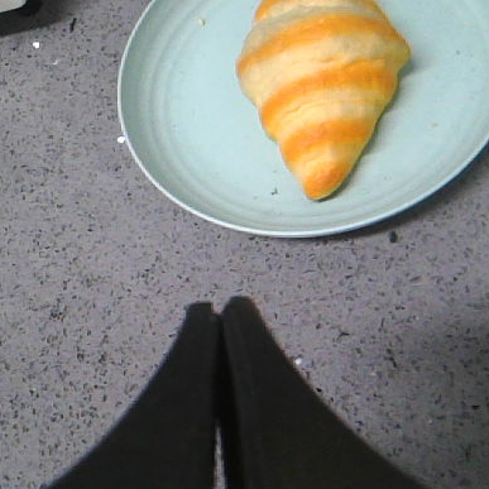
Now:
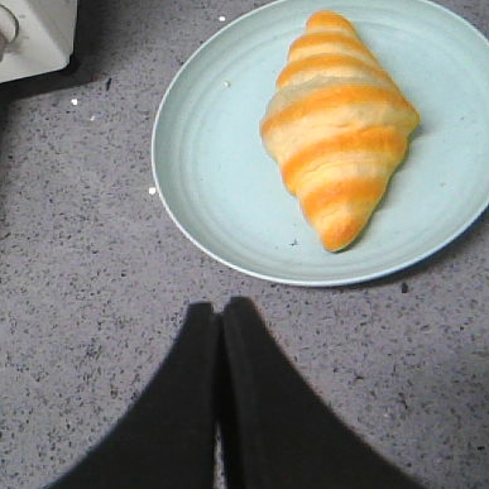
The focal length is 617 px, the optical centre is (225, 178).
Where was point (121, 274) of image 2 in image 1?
[88, 230]
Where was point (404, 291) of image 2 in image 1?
[393, 240]
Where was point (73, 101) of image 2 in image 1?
[35, 44]
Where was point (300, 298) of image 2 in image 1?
[280, 251]
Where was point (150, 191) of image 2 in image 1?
[119, 139]
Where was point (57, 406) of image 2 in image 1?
[20, 371]
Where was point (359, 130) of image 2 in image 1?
[344, 65]
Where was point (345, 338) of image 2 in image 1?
[329, 292]
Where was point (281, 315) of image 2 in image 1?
[260, 269]
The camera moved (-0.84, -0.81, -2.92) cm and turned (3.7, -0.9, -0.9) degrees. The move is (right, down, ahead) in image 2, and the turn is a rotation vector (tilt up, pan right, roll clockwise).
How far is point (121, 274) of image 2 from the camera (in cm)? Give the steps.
Match in image 1: (88, 230)
Lens distortion: small
With the camera's turn undone = (88, 230) rotated by (-3.7, 0.9, 0.9) degrees = (96, 268)
Disparity in x = 96 − 121 = -25 px
Pixels from centre = 96 − 225 = -129 px
Depth = (focal length × move right − pixels from centre × move ahead) ÷ disparity = (617 × (-0.84) − (-129) × (-2.92)) ÷ (-25) = (-518.28 − 376.68) ÷ (-25) = -894.96 ÷ (-25) = 35.8 cm
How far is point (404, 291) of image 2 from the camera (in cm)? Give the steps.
Match in image 1: (393, 240)
Lens distortion: small
With the camera's turn undone = (393, 240) rotated by (-3.7, 0.9, 0.9) degrees = (404, 284)
Disparity in y = 284 − 291 = -7 px, too small to triangulate
Estimated depth ≈ 31.1 cm
